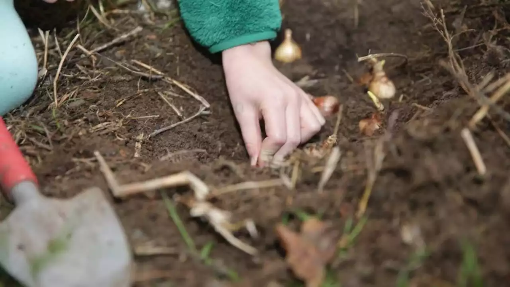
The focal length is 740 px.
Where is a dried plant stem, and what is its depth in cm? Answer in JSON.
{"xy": [175, 83], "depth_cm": 90.9}
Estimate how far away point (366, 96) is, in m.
0.91
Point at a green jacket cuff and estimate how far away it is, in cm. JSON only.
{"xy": [242, 41], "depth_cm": 90.5}
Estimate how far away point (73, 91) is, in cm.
86.6
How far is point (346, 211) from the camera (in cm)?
66.3
